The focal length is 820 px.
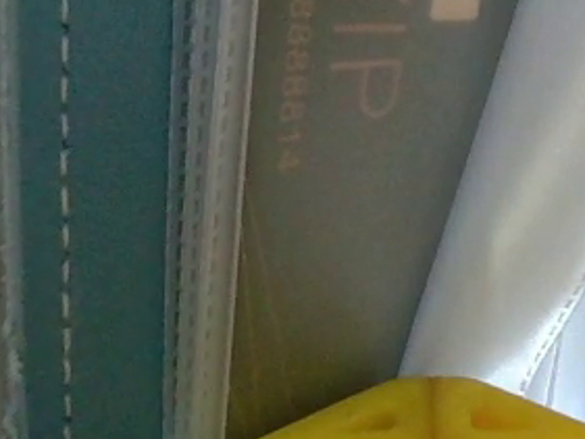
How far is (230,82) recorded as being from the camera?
0.222ft

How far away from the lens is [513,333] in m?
0.098

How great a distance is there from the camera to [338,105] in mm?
76

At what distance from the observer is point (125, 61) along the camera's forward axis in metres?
0.067

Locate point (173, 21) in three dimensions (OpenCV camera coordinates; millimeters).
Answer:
(-10, -16, 68)

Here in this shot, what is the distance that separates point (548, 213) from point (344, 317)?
28 millimetres

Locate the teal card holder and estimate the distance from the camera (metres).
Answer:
(105, 134), 0.068 metres

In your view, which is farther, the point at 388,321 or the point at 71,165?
the point at 388,321

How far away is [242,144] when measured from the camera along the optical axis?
2.77 inches

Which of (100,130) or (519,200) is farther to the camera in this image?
(519,200)

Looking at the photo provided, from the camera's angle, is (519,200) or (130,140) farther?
(519,200)

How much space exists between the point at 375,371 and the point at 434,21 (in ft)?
0.126

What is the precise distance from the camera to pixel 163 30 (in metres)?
0.067

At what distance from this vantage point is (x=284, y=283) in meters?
0.079

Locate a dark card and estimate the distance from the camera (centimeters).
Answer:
[344,134], 7.8 centimeters

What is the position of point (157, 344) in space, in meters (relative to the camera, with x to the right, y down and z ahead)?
(-0.012, 0.011, 0.077)

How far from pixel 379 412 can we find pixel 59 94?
43 millimetres

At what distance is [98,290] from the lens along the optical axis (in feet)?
0.237
